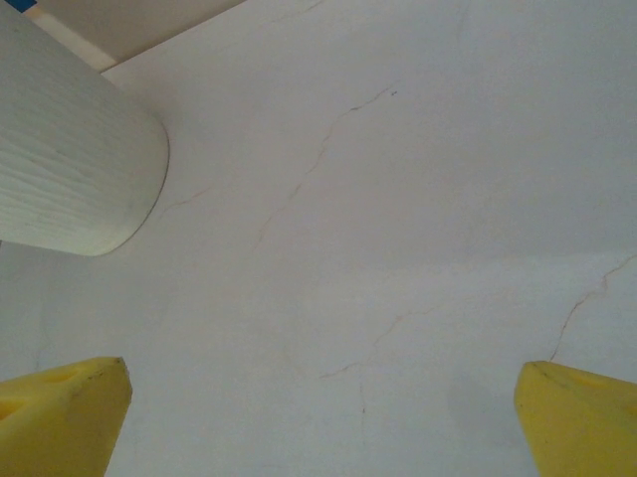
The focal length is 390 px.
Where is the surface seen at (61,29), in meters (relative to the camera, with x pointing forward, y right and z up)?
(0.595, -0.392, 0.322)

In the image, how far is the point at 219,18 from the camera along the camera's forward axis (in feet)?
1.797

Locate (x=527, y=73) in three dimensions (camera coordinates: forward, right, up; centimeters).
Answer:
(31.8, 17.2, 13.6)

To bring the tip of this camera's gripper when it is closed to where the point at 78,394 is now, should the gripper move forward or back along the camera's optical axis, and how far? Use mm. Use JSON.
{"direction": "back", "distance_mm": 17}

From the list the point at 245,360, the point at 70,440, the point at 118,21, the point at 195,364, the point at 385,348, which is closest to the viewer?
the point at 70,440

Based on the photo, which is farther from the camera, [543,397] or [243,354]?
[243,354]

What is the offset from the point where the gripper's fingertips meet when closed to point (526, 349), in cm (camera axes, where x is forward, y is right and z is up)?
(16.9, 14.1, -4.2)

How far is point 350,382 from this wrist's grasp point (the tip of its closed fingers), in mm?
236

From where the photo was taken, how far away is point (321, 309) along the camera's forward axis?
1.128 feet

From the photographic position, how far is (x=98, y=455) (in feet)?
0.274

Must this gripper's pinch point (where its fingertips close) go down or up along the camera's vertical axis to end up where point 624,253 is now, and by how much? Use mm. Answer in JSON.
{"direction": "up", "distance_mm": 24}

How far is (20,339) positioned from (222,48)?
501 mm

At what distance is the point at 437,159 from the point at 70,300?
0.500 metres

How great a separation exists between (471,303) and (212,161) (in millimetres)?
331

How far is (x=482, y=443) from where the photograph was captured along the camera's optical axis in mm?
259

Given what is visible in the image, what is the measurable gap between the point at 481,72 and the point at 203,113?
0.334 metres

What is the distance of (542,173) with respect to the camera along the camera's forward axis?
29.0cm

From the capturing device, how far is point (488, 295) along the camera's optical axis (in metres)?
0.284

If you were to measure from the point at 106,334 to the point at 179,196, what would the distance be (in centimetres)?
18.9

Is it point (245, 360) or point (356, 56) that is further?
point (356, 56)

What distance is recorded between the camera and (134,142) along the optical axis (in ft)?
1.487

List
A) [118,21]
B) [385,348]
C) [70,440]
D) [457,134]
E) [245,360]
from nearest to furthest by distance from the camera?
[70,440], [385,348], [457,134], [245,360], [118,21]

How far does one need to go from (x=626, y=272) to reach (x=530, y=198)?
0.077 m

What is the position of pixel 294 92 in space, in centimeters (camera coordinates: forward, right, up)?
(43.7, -2.5, 16.3)

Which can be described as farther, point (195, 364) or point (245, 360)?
point (195, 364)

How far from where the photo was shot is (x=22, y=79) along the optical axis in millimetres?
337

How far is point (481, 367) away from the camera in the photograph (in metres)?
0.273
